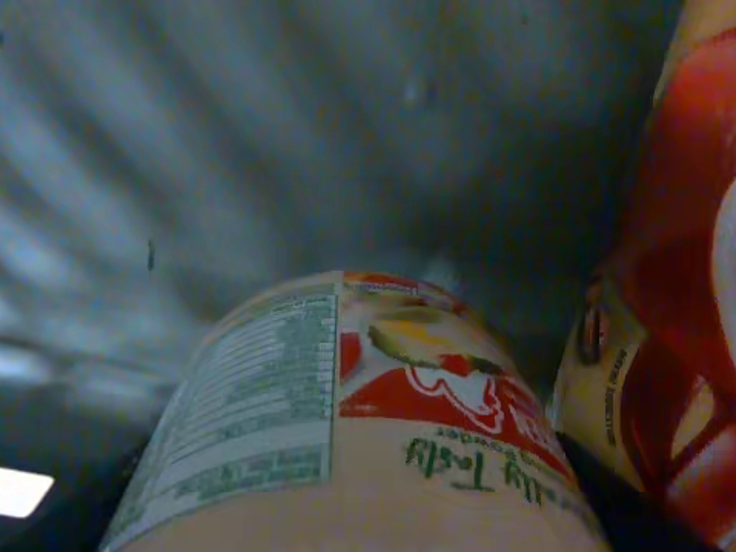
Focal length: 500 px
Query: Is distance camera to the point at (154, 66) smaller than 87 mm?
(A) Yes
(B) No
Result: B
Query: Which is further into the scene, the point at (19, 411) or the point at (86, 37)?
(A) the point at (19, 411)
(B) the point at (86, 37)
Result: A
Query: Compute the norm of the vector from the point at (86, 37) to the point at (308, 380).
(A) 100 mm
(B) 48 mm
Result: A
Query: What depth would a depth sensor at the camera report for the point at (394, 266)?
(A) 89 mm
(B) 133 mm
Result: B
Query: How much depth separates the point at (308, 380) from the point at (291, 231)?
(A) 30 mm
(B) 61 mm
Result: B
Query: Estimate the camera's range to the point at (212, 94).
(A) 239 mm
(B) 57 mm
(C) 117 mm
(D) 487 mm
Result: C
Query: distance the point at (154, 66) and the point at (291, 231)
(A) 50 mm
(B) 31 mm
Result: A
